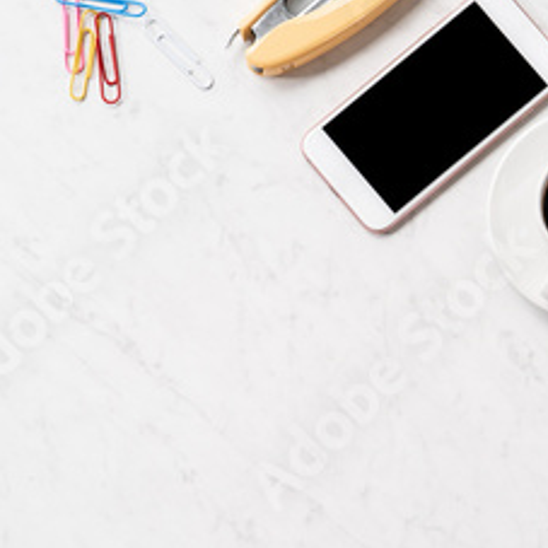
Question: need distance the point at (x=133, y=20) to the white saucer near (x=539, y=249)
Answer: 0.260 m

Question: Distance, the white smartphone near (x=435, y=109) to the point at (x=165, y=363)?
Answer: 0.206 m

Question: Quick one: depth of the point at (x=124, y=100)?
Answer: 0.922 m

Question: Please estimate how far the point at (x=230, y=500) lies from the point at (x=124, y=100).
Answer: 0.231 m

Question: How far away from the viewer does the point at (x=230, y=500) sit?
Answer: 0.919 m

